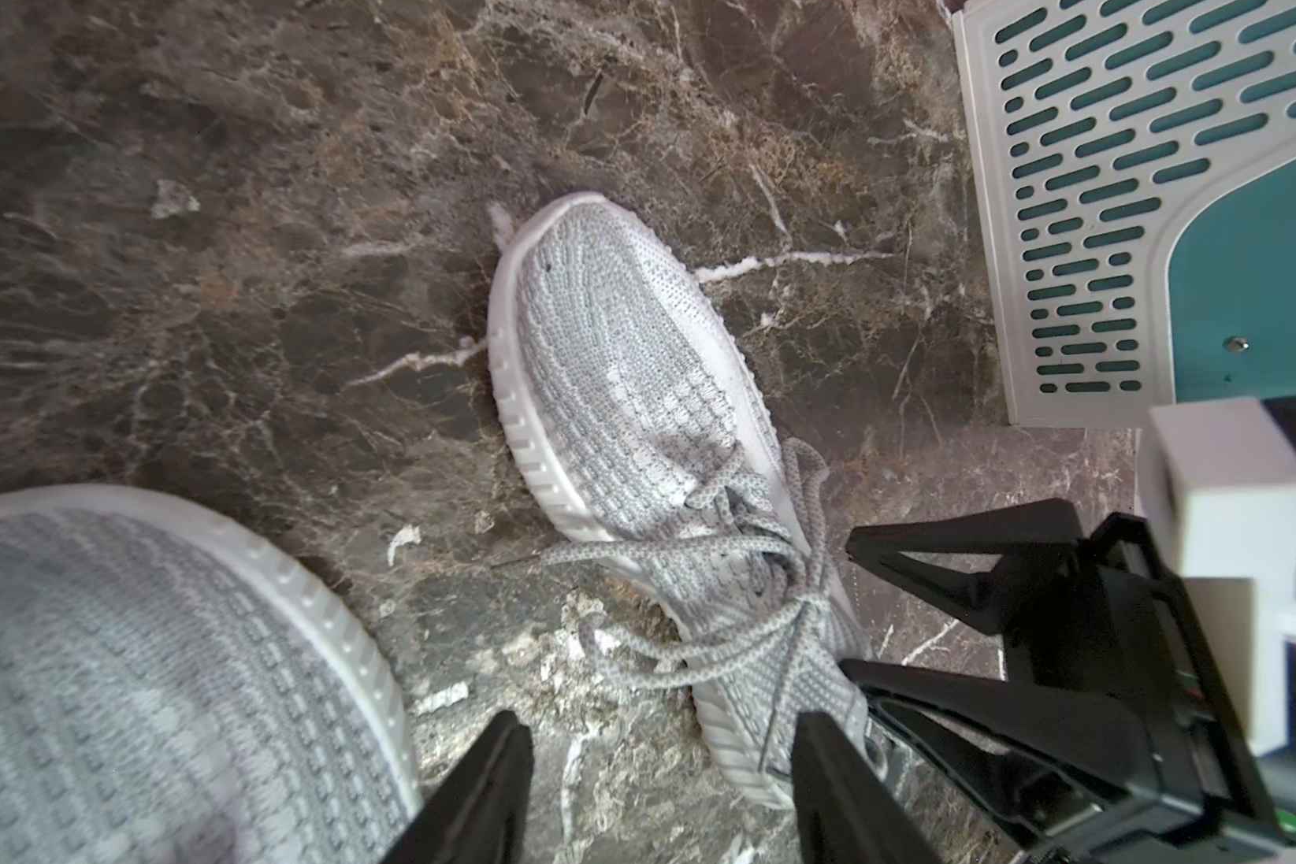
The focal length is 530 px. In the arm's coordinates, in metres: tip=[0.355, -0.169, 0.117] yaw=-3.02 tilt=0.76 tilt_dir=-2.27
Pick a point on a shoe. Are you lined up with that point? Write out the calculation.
Shoe: pixel (661, 474)
Spot straight below the gripper: (490, 604)
Gap right in the picture: about 0.042 m
Gap up in the picture: about 0.041 m
Picture right, in the arm's axes = (cos(yaw), sin(yaw)) = (cos(-3.02), sin(-3.02)) = (-0.993, -0.121)
Picture up, in the arm's axes = (-sin(yaw), cos(yaw)) = (0.121, -0.993)
Move = gap right * picture right + gap up * picture up = 0.042 * (-0.993, -0.121) + 0.041 * (0.121, -0.993) = (-0.037, -0.046) m
Goal = tip + move = (0.355, -0.169) + (-0.037, -0.046) = (0.318, -0.215) m
Distance to move = sqrt((-0.037)^2 + (-0.046)^2) = 0.059 m
Lined up (within 0.02 m)? 0.059 >= 0.02, so no
